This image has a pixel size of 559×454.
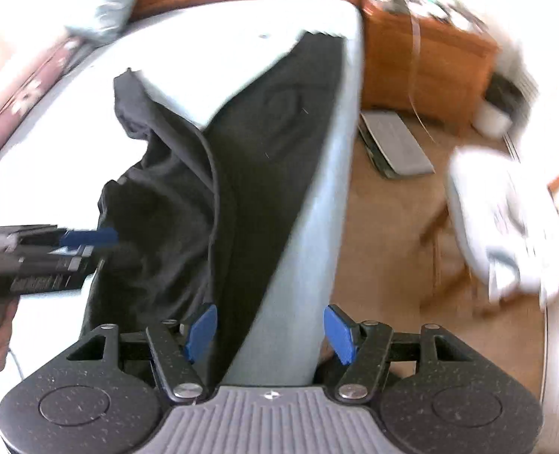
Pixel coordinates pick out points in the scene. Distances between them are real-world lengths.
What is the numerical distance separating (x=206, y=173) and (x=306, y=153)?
13.3 centimetres

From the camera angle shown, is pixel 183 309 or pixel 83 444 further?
pixel 183 309

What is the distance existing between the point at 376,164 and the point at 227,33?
0.65 metres

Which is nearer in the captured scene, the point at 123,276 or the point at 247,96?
the point at 123,276

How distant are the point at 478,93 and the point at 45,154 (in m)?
1.37

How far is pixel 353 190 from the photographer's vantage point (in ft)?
2.90

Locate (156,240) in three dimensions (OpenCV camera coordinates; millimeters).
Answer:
(-137, 14, 290)

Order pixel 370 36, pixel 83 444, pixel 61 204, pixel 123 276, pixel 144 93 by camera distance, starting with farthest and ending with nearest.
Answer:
pixel 370 36 → pixel 144 93 → pixel 61 204 → pixel 123 276 → pixel 83 444

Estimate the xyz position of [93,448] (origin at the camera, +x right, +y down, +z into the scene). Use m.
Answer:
(-0.035, 0.041, 0.030)

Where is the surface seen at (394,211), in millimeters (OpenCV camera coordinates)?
(370, -53, 841)

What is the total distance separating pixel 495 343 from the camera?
23.72 inches

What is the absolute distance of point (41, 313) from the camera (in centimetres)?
27.4

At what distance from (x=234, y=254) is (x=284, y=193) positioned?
96 millimetres

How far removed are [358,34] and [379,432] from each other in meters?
0.80

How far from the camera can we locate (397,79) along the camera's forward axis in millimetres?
864

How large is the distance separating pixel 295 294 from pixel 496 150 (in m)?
1.25

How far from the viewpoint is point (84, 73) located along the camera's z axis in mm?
658

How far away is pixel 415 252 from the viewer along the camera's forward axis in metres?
0.77

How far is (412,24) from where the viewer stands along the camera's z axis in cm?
65.5

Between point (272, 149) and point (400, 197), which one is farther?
point (400, 197)

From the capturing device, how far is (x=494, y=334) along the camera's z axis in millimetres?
617

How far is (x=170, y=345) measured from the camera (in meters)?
0.07

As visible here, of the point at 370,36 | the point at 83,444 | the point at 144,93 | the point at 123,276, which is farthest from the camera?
the point at 370,36
